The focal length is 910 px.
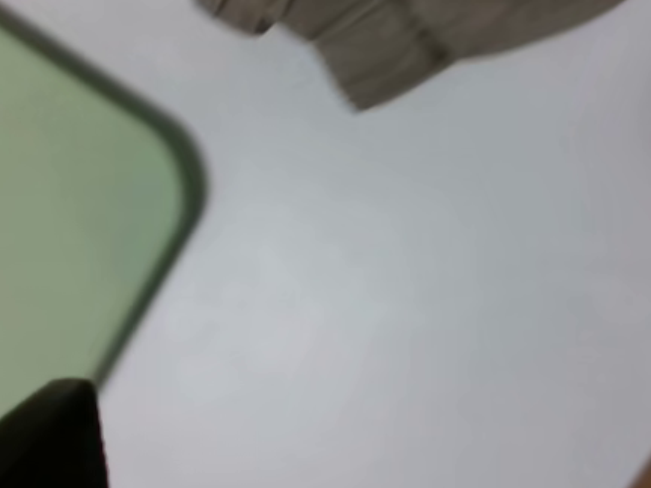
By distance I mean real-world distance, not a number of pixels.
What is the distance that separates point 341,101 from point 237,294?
0.310ft

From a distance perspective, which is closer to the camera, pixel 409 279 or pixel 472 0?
pixel 472 0

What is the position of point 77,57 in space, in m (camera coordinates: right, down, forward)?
(-0.108, -0.081, 0.404)

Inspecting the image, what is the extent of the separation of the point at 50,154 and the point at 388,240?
0.155 meters

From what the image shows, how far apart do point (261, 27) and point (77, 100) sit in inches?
4.39

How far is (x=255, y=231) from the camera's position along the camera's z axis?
39.0 cm

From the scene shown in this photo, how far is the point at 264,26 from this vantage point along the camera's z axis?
1.080 feet

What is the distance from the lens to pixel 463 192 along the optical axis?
0.362 m

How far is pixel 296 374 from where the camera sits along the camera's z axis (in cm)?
39.3

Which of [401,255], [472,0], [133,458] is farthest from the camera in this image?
[133,458]

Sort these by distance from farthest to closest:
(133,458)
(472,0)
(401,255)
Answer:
1. (133,458)
2. (401,255)
3. (472,0)

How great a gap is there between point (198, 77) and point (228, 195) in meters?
0.051

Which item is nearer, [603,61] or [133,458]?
[603,61]

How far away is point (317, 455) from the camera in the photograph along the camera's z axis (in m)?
0.396

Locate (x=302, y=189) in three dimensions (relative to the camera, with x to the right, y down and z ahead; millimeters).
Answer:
(-10, -23, 382)

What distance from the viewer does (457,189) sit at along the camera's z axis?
0.362m

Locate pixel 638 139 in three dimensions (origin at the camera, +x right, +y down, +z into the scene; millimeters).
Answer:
(118, -39, 340)

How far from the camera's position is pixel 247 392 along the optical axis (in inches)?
15.80

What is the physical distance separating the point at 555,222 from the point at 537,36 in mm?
72

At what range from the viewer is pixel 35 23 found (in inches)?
16.06

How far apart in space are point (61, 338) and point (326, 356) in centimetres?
12.3

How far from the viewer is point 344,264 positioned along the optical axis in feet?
1.248

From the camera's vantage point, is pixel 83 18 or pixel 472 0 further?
pixel 83 18
